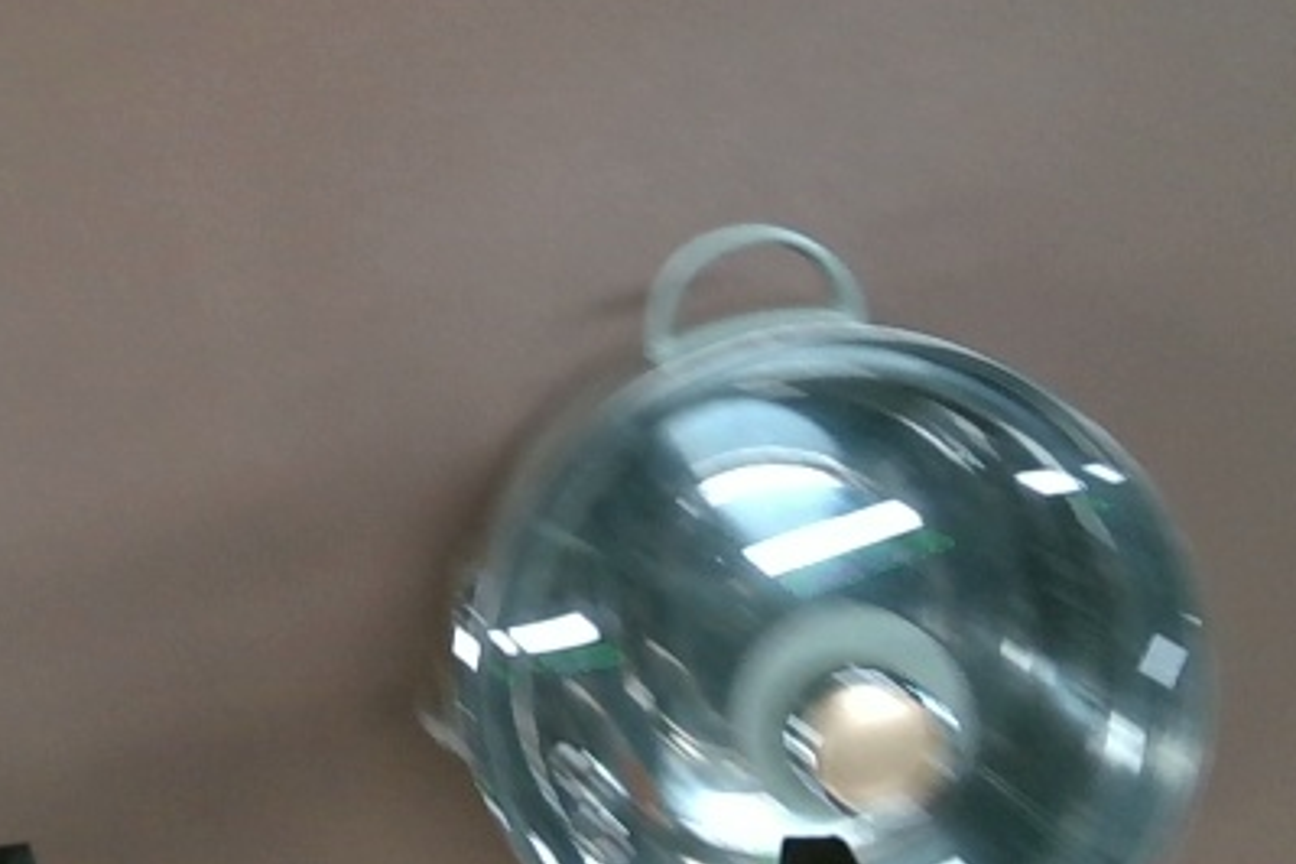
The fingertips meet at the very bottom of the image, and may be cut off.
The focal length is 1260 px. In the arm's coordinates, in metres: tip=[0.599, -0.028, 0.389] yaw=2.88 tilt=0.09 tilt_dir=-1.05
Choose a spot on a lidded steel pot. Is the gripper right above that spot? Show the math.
Lidded steel pot: pixel (859, 709)
Going straight down, the gripper lands at: (511, 521)
Gap right in the image ≈ 0.107 m
Gap up in the image ≈ -0.046 m
Image right, in the arm's axes = (cos(yaw), sin(yaw)) = (cos(2.88), sin(2.88)) = (-0.966, 0.259)
Image up, in the arm's axes = (-sin(yaw), cos(yaw)) = (-0.259, -0.966)
Move = gap right × image right + gap up × image up = 0.107 × (-0.966, 0.259) + (-0.046) × (-0.259, -0.966) = (-0.091, 0.072) m
Goal = tip + move = (0.599, -0.028) + (-0.091, 0.072) = (0.508, 0.044) m
Distance to move = √((-0.091)² + 0.072²) = 0.116 m
Lined up (within 0.02 m)? 0.116 ≥ 0.02, so no
